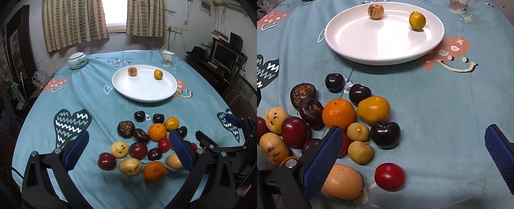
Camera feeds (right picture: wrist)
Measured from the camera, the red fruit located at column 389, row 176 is 6 inches away.
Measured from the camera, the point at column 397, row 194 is 7 inches away.
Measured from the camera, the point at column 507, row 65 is 11 inches away.
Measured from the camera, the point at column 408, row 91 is 10 inches away.
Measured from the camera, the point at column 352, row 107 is 9 inches away.
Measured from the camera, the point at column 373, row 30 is 14 inches away.
